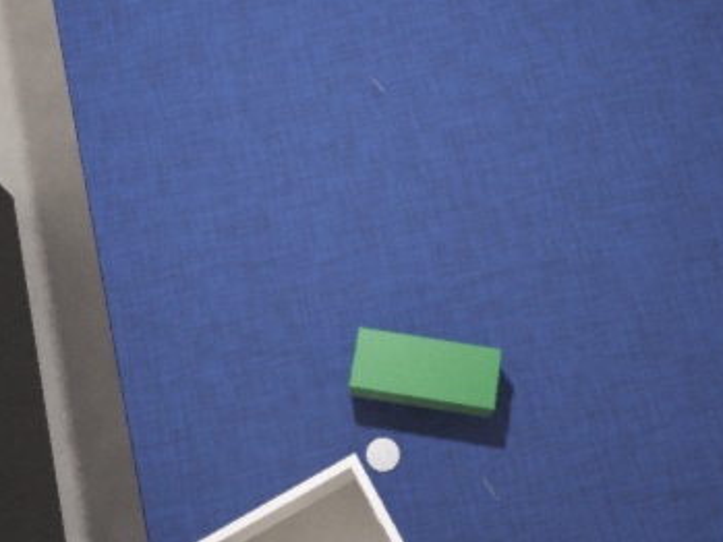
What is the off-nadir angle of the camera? about 16°
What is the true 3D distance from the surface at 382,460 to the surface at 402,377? about 0.073 m
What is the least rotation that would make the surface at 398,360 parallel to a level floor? about 0°
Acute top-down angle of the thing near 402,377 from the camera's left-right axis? about 9°
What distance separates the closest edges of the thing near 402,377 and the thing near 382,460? about 0.029 m
